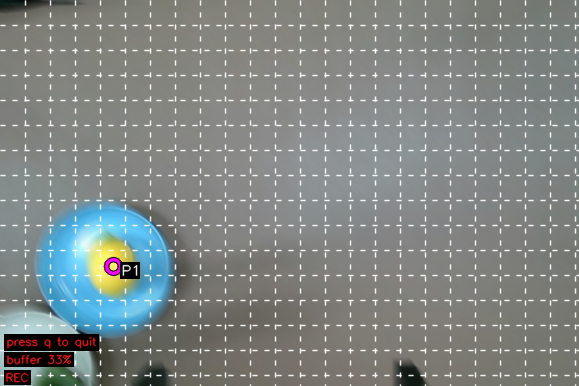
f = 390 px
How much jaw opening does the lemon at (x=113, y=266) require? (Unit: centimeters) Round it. 8
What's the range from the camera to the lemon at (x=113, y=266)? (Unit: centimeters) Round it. 53
